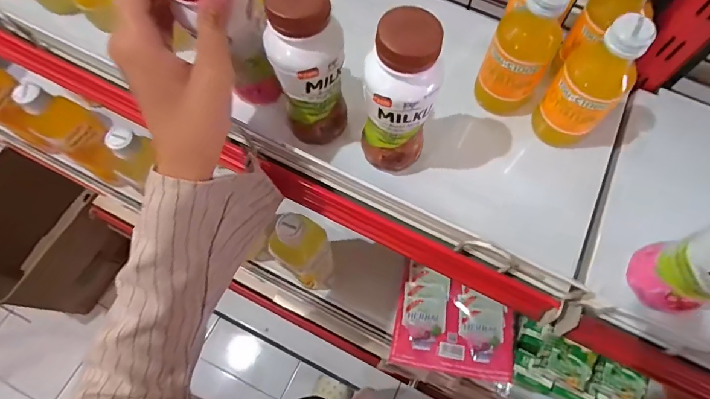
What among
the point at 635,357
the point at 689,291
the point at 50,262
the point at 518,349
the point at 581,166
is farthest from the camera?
the point at 50,262

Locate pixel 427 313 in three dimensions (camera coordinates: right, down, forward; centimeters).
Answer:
(10.2, 15.9, 56.2)

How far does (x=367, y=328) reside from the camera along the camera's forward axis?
59.2cm

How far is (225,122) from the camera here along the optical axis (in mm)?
275

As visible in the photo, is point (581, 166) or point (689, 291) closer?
point (689, 291)

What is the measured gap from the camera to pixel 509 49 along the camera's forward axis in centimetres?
30.9

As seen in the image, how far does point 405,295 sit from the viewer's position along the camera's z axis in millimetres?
576

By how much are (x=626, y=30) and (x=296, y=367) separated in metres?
1.258

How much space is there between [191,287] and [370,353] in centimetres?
32.2

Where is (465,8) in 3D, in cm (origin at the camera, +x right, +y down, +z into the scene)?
(12.7, -21.9, 45.0)

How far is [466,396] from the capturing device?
822mm

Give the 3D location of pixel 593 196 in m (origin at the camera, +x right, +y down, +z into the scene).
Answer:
(0.212, -0.003, 0.346)

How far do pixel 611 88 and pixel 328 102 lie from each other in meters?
0.214

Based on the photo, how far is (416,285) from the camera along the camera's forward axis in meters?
0.584

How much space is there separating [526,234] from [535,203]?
1.17 inches

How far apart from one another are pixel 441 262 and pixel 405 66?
19.7 centimetres

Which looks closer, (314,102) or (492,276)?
(314,102)

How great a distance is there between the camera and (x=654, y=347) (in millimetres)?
307

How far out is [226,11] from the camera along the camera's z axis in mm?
249

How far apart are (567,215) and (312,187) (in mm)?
228

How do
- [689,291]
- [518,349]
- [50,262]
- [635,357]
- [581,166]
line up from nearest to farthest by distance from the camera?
1. [689,291]
2. [635,357]
3. [581,166]
4. [518,349]
5. [50,262]

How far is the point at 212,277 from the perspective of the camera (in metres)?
0.336
